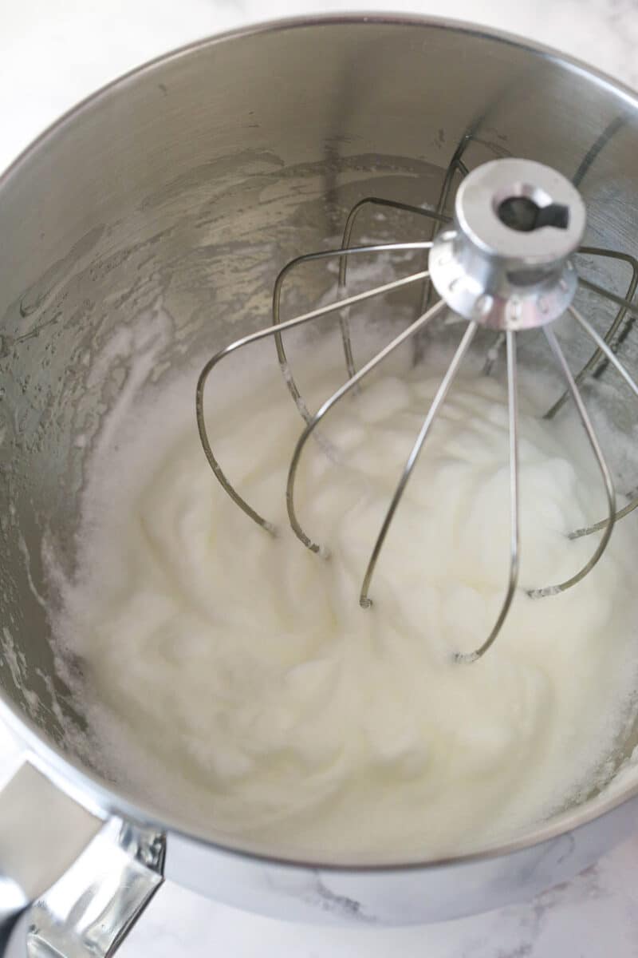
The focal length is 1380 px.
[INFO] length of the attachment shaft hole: 0.7 in
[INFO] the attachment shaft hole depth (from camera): 13.8 in
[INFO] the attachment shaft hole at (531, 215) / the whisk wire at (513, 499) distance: 2.9 in
